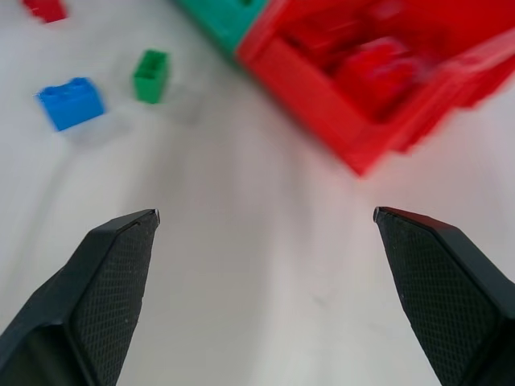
**What's the distance to the green block @ (150, 75) from the camera position? Reply in plain English.**
The camera is separated from the green block @ (150, 75) by 0.208 m.

**Looking at the picture, what's the actual width of the blue block @ (70, 104)? Reply in plain English.**
The blue block @ (70, 104) is roughly 0.031 m across.

